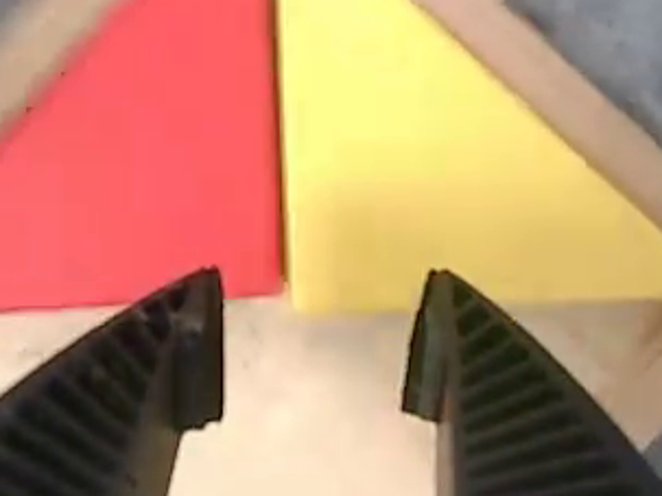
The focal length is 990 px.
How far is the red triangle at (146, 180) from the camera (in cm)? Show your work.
Real size ≈ 4.8 cm
Endpoints: (47, 89), (268, 294)
Size in pixels = √((268 − 47)² + (294 − 89)²) = 301 px
Depth = focal length × real size / size in pixels = 990 × 4.8 / 301 = 15.8 cm
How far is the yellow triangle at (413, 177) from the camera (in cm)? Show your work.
Real size ≈ 4.8 cm
Endpoints: (296, 304), (499, 84)
Size in pixels = √((499 − 296)² + (304 − 84)²) = 299 px
Depth = focal length × real size / size in pixels = 990 × 4.8 / 299 = 15.9 cm
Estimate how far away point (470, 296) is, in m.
0.118
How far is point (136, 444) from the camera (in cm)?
9.6
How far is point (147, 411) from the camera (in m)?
0.101
